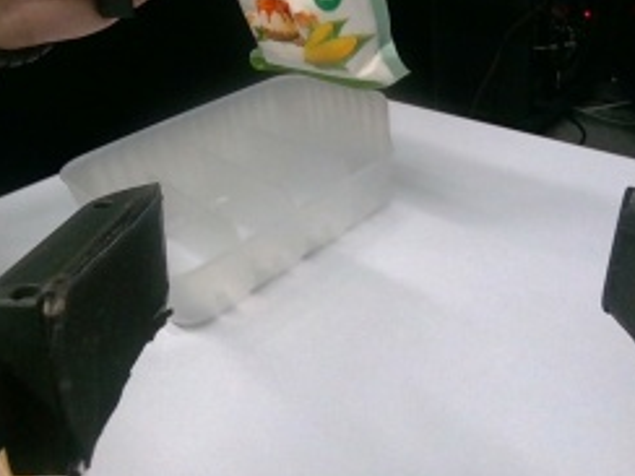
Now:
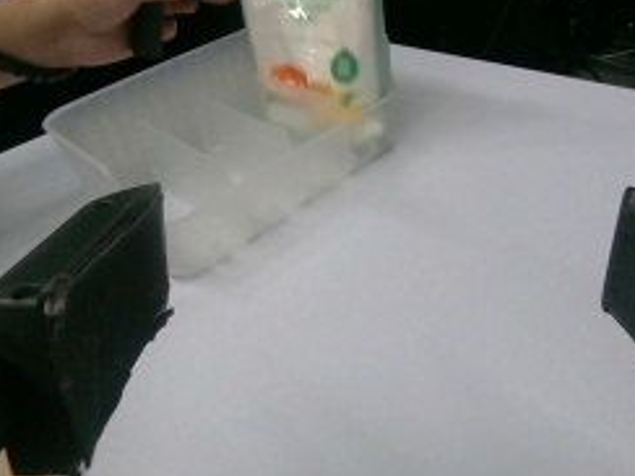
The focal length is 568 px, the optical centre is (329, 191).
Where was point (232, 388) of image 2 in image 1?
[236, 437]
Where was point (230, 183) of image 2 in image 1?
[237, 236]
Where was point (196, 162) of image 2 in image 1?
[204, 215]
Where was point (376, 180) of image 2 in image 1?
[373, 235]
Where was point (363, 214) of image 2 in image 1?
[361, 268]
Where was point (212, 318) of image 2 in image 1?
[216, 367]
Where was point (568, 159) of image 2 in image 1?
[555, 220]
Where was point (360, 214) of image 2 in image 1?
[358, 268]
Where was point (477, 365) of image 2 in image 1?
[469, 419]
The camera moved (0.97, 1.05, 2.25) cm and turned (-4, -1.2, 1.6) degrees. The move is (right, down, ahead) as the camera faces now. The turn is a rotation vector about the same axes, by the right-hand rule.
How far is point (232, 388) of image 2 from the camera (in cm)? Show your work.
Match in image 1: (236, 437)
Lens distortion: small
Without the rotation = (236, 437) rotated by (4, 1.2, -1.6) degrees = (257, 393)
Parallax in x = 257 - 232 = 25 px
Pixels from centre = 257 - 329 = -72 px
Depth = (focal length · move right - pixels from centre · move ahead) / parallax = (568 · 0.97 - (-72) · 2.25) / 25 = (550.96 - (-162)) / 25 = 712.96 / 25 = 28.5 cm
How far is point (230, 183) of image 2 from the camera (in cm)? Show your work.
Match in image 1: (237, 236)
Lens distortion: small
Without the rotation = (237, 236) rotated by (4, 1.2, -1.6) degrees = (250, 199)
Parallax in x = 250 - 230 = 20 px
Pixels from centre = 250 - 329 = -79 px
Depth = (focal length · move right - pixels from centre · move ahead) / parallax = (568 · 0.97 - (-79) · 2.25) / 20 = (550.96 - (-177.75)) / 20 = 728.71 / 20 = 36.4 cm
